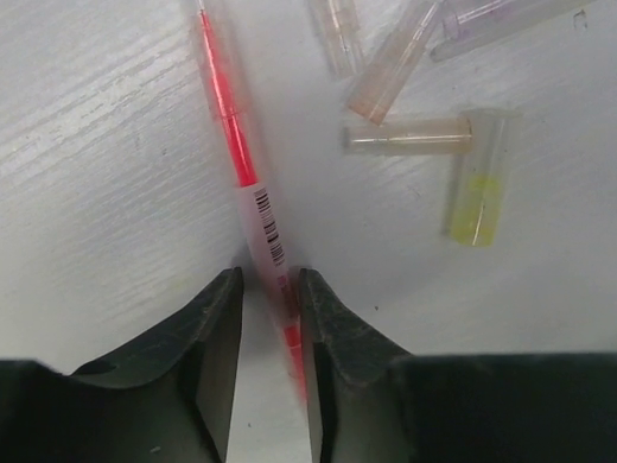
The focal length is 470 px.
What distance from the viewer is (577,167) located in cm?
13.9

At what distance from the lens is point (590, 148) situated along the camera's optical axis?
136 mm

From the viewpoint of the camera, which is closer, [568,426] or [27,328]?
[568,426]

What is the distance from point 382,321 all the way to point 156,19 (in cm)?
11.4

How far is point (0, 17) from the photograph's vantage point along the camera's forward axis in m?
0.114

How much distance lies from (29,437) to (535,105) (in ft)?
0.451

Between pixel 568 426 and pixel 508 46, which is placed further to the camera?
pixel 508 46

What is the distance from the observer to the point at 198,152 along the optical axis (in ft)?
0.430

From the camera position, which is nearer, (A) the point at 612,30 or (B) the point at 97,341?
(A) the point at 612,30

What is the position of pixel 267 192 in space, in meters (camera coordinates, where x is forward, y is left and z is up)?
(0.137, 0.012, 0.011)

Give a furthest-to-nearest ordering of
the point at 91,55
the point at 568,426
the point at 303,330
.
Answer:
the point at 303,330 > the point at 91,55 > the point at 568,426

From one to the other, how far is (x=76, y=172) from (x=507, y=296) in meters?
0.141

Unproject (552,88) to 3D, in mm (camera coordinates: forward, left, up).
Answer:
(129, -67, 39)

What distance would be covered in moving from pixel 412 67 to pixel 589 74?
4.9 cm

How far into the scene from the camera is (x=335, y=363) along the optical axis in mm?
73

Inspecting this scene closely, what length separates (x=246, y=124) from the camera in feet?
0.421

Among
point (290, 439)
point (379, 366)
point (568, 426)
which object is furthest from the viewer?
point (290, 439)

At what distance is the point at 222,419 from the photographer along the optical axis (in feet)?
0.365

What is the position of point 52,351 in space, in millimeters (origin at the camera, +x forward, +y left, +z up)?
(157, 89, -42)

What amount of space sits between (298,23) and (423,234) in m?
0.071

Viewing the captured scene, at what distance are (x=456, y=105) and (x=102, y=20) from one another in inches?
3.81

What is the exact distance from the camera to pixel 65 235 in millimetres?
140

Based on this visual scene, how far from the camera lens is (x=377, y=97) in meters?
0.127
